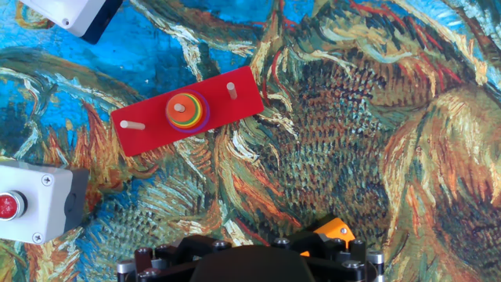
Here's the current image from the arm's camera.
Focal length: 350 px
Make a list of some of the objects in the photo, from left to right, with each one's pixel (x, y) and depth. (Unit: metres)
white box with red button: [38, 204]; 0.352 m
red wooden peg board: [158, 132]; 0.425 m
colorful stacking ring: [187, 111]; 0.382 m

